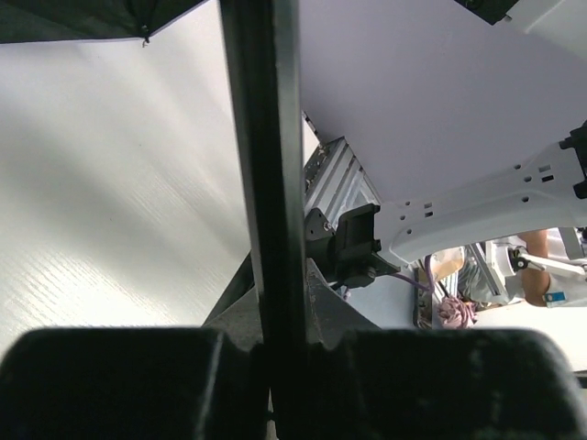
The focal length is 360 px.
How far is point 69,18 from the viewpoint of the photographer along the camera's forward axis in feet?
1.08

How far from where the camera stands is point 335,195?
65.0 cm

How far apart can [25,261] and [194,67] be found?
12.30 inches

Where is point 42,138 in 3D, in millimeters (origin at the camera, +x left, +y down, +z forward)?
(223, -69, 308)

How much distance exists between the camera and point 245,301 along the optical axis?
0.10 metres

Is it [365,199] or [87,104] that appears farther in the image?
[365,199]

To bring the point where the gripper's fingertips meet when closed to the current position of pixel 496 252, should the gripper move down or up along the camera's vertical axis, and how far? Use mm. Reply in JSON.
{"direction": "down", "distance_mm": 109}

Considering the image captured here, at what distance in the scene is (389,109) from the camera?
65.6 centimetres

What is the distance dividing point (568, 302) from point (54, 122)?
58.42 inches

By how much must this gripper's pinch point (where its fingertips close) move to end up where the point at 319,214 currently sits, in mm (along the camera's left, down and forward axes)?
(-37, -24, 429)

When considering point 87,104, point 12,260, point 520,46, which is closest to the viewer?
point 12,260

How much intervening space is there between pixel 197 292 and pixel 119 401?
0.38 meters

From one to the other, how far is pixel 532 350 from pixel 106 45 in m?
0.46

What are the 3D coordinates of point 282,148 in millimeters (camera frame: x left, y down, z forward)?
(2, -9, 48)

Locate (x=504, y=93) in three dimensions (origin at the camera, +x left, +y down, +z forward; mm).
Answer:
(-331, -201, 569)

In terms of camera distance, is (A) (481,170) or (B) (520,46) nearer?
(B) (520,46)

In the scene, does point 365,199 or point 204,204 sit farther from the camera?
point 365,199

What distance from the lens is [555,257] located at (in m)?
1.23

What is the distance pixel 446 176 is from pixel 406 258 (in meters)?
0.37

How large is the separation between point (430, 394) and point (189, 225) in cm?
39.4

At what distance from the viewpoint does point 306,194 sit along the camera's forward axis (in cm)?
60.6

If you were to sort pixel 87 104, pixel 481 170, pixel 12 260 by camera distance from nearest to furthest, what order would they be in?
pixel 12 260 < pixel 87 104 < pixel 481 170

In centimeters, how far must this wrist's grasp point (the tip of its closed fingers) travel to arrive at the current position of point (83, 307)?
24.1

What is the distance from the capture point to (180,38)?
462 mm

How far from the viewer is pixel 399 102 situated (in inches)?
25.22

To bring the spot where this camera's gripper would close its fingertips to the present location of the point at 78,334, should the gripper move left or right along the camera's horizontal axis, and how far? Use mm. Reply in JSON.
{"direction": "left", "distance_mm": 19}

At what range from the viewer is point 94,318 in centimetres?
30.3
